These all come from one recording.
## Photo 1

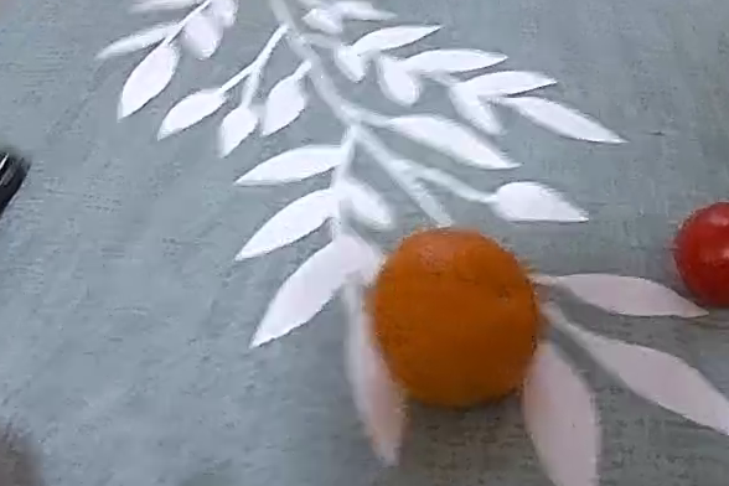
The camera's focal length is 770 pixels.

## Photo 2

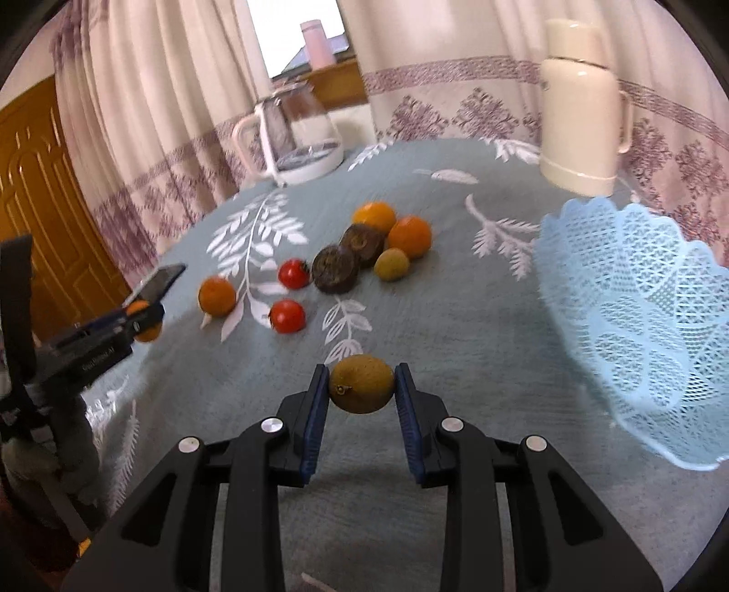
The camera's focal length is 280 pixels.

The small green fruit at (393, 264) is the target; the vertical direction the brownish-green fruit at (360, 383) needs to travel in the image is up.
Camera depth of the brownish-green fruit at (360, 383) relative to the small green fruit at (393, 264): closer.
